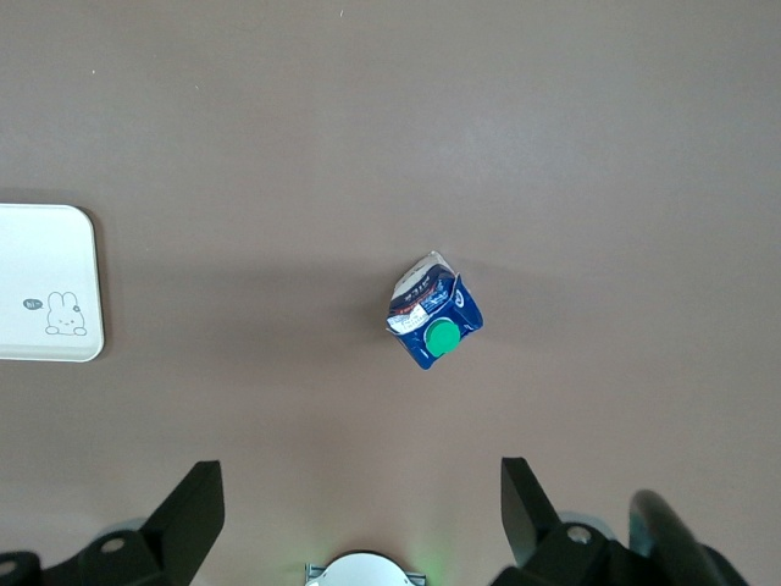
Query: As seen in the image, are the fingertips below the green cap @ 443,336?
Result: Yes.
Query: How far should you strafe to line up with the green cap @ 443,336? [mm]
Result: Right 60 mm.
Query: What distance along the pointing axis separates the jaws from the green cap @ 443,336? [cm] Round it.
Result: 28 cm.
